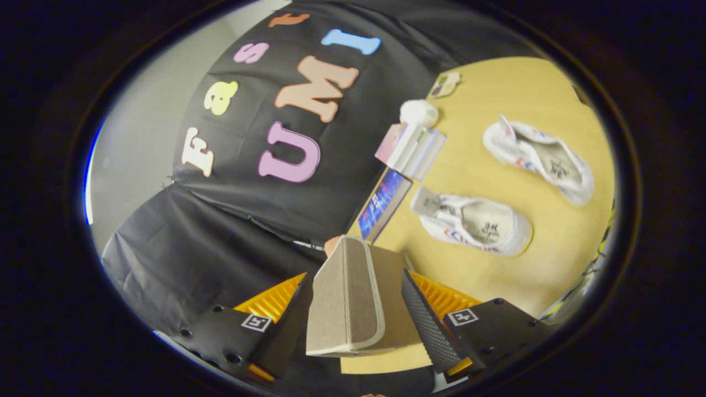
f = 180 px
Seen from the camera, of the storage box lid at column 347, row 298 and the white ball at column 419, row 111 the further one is the white ball.
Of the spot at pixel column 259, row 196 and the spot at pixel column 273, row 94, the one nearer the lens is the spot at pixel column 273, row 94.
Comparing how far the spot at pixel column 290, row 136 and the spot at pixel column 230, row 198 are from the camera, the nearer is the spot at pixel column 290, row 136.
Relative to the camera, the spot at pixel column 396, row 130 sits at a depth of 612 millimetres.
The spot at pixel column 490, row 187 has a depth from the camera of 274 millimetres.
